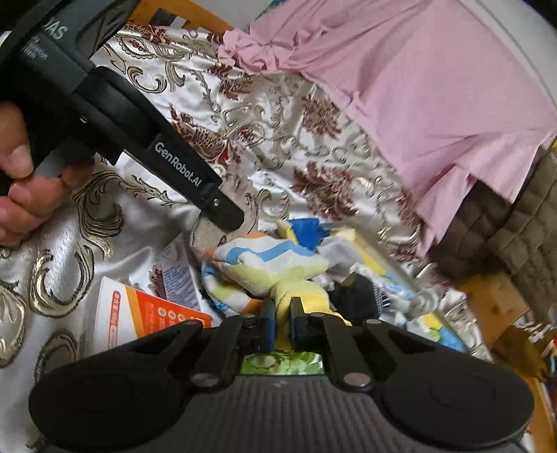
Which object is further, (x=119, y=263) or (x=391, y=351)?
(x=119, y=263)

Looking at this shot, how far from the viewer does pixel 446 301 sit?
509mm

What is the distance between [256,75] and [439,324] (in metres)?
0.767

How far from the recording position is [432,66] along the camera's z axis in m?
0.753

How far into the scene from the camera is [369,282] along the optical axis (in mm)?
261

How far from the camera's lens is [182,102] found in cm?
33.4

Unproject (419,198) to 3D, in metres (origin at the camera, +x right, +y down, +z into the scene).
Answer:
(0.457, -0.148, 0.766)

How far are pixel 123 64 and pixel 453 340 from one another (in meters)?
0.671

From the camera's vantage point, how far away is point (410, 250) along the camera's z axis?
0.660 m

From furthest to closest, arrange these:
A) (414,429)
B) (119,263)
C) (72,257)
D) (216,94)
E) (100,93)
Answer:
(216,94)
(119,263)
(72,257)
(100,93)
(414,429)

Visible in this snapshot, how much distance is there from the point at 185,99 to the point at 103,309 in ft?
1.178

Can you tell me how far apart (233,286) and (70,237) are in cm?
11.5

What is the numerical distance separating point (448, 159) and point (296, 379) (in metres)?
1.066

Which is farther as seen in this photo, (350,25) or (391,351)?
(350,25)

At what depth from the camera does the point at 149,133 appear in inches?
3.22

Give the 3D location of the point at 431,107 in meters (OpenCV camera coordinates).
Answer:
(0.613, -0.555, 0.825)

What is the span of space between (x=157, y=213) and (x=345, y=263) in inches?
8.86

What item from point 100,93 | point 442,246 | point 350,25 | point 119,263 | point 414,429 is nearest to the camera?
point 414,429

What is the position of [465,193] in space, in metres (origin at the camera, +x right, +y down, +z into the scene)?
(0.596, -0.159, 0.672)

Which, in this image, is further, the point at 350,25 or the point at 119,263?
the point at 350,25

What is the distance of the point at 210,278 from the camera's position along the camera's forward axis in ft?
0.555

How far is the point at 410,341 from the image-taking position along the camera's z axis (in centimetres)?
7.3

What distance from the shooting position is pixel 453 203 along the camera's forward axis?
0.676 m
